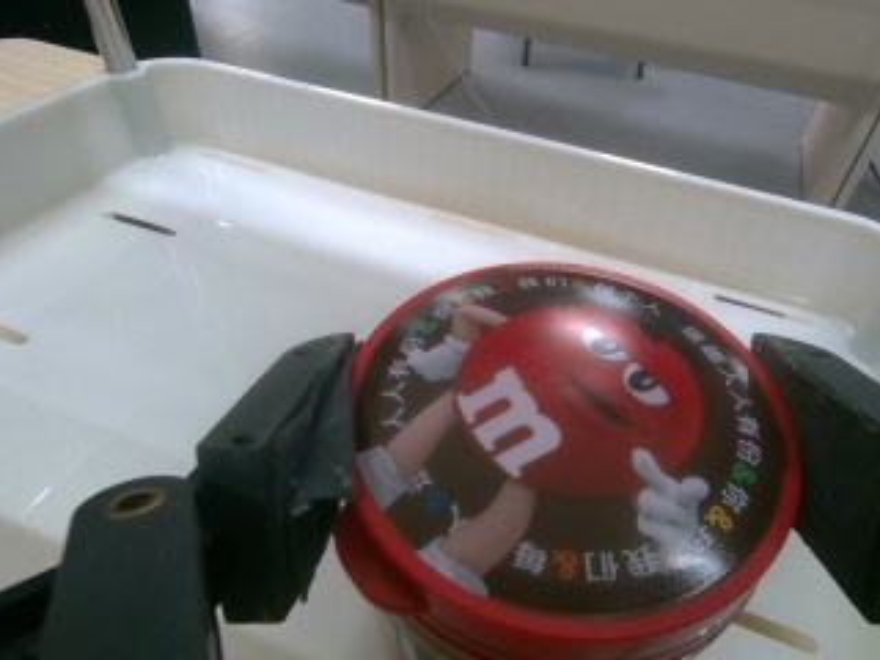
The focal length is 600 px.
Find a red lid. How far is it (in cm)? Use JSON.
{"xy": [570, 521], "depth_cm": 6.9}
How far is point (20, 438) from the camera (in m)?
0.161
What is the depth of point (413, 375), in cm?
8.6
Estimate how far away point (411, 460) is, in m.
0.075
